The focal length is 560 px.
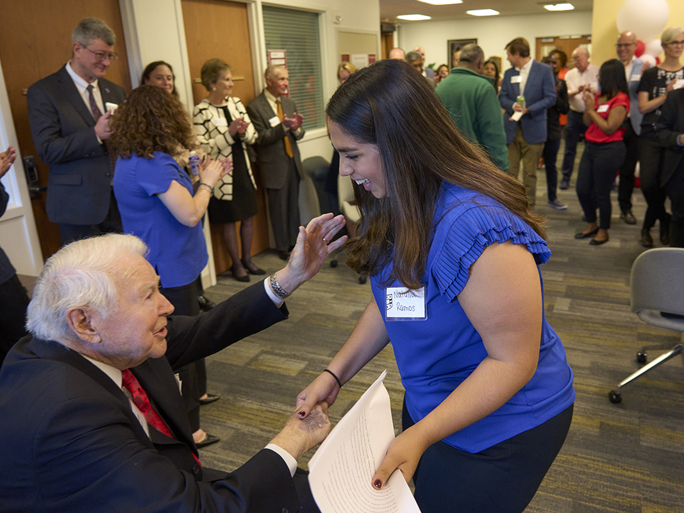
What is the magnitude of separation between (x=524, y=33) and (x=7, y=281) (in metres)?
16.1

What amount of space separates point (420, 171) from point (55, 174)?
265cm

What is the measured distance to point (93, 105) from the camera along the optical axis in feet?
10.5

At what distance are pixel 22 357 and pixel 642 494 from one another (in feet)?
7.19

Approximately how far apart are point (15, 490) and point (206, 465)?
157 cm

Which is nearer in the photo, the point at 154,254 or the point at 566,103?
the point at 154,254

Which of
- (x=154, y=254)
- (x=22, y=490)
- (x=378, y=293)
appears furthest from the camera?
(x=154, y=254)

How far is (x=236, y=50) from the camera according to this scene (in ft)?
15.7

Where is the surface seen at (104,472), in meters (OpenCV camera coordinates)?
(-0.40, 0.36, 0.95)

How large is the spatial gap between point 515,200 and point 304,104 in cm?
490

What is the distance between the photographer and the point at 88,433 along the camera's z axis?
96cm

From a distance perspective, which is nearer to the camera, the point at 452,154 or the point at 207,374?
the point at 452,154

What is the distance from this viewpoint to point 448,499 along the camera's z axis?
1.20 metres

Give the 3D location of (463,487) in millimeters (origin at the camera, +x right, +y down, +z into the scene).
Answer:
(257, 488, 1179)

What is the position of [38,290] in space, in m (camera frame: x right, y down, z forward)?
(-0.62, 0.07, 1.15)

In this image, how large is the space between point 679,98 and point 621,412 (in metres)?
2.72

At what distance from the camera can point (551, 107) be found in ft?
20.8

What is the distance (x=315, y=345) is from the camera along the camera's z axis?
140 inches

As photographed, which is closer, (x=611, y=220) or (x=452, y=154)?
(x=452, y=154)

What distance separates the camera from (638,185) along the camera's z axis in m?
7.33

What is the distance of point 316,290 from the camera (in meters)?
4.52

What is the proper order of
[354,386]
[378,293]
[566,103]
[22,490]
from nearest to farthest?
[22,490] → [378,293] → [354,386] → [566,103]

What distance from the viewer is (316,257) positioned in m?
1.53
